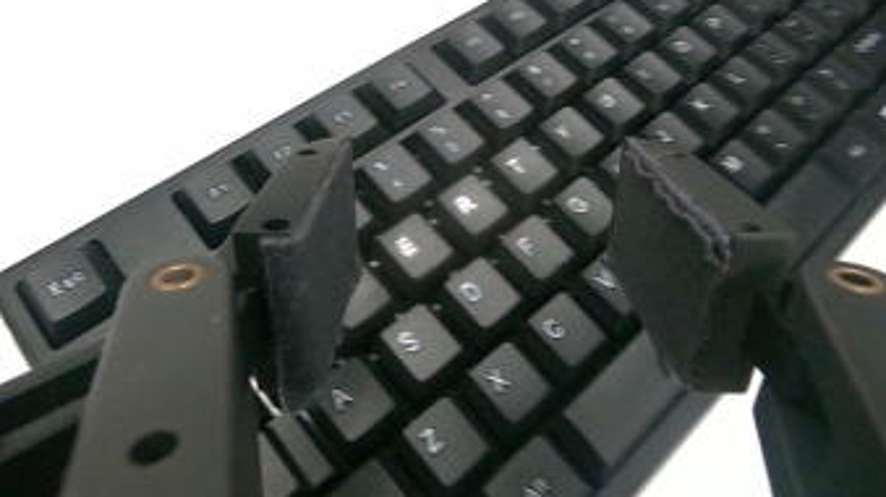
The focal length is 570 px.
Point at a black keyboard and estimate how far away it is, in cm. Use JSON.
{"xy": [774, 45], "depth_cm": 18.4}
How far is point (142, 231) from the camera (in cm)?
13.4
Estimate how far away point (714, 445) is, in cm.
14.1
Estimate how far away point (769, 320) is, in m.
0.076
